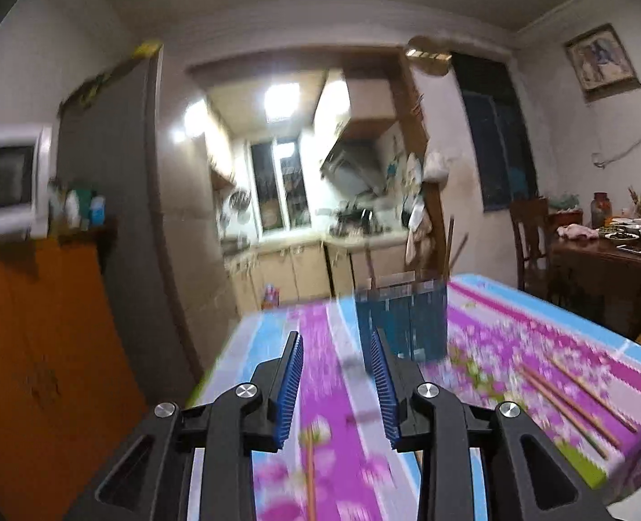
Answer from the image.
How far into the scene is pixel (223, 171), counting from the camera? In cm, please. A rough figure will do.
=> Looks like 269 centimetres.
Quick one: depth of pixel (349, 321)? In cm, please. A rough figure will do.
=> Estimated at 67 centimetres.
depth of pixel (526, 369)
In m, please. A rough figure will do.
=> That's 0.32 metres.
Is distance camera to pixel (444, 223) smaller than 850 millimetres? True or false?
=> False.
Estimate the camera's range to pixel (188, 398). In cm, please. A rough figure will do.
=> 89 centimetres, roughly.
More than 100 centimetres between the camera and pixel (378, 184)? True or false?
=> True.
